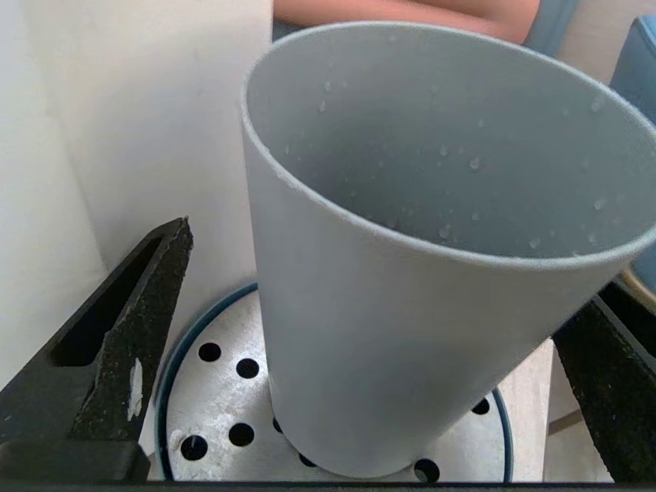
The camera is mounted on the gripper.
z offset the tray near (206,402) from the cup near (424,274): 0.093 meters
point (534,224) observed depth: 0.104 meters
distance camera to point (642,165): 0.077 meters
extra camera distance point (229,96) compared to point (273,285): 0.051 meters
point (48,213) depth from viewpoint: 0.082 meters
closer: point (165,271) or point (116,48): point (116,48)
